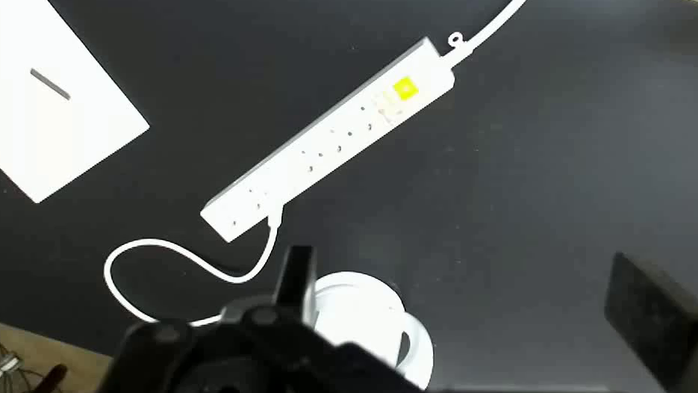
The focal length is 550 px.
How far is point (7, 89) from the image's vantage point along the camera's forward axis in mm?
649

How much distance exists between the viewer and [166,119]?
633 millimetres

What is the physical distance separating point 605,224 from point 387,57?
0.304 meters

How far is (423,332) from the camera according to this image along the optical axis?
1.947 feet

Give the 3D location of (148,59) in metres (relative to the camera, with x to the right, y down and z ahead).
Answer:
(-0.216, -0.148, 0.600)

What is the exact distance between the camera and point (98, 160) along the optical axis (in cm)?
67.6

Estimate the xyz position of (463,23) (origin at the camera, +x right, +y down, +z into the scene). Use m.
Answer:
(0.110, -0.166, 0.526)

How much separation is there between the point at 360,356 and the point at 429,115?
1.646 ft

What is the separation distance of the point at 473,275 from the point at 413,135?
0.643 ft

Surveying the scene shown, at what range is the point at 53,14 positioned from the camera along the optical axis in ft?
1.947

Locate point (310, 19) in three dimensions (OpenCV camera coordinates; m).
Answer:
(-0.038, -0.177, 0.550)

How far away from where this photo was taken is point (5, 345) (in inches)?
82.91

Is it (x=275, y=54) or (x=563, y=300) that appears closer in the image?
(x=275, y=54)

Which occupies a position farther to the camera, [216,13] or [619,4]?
[216,13]

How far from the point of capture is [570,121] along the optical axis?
0.555 metres

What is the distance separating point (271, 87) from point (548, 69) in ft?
0.932

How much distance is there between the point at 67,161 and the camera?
0.685m

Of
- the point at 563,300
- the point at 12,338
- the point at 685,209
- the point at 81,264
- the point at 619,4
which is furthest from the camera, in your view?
the point at 12,338

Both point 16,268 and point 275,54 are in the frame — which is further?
point 16,268

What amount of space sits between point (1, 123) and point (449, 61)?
537 millimetres

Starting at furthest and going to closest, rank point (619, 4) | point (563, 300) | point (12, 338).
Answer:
point (12, 338) > point (563, 300) > point (619, 4)

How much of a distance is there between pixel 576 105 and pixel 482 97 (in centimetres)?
9.3

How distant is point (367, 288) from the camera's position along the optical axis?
0.677 meters
